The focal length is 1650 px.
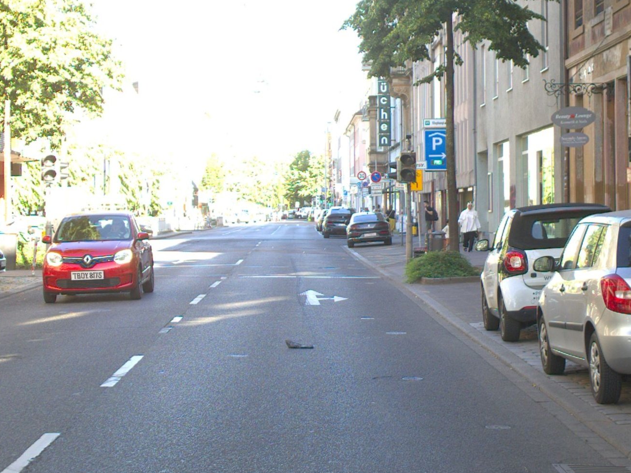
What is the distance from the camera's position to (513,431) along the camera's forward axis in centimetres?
1160

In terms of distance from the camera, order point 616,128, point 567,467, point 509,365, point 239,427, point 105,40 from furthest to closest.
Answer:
1. point 105,40
2. point 616,128
3. point 509,365
4. point 239,427
5. point 567,467

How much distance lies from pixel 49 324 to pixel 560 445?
12134mm

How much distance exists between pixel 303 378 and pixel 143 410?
2661 millimetres

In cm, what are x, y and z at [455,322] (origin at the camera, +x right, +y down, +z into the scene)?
(189, 116, 2221)

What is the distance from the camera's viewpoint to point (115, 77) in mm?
55359

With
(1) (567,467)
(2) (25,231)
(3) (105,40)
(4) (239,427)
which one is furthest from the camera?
(3) (105,40)

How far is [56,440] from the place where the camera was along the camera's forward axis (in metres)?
10.8

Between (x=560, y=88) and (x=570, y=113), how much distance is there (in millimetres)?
1650

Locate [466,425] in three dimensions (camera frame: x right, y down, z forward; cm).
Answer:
(109, 136, 1193)

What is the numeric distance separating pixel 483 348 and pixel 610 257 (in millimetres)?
5243

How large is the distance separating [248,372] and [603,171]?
70.5 ft

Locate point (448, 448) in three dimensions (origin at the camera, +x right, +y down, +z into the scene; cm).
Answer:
(87, 137, 1072)

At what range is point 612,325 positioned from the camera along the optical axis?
12535 millimetres

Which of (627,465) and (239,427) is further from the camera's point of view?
(239,427)

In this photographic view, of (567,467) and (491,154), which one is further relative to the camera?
(491,154)

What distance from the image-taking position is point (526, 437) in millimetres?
11330

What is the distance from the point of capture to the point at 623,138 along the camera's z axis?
109 ft

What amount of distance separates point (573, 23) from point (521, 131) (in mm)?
9636

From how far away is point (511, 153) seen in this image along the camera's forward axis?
51.1 m

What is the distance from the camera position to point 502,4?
102 ft

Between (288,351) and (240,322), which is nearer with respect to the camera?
(288,351)

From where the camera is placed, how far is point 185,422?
11800mm
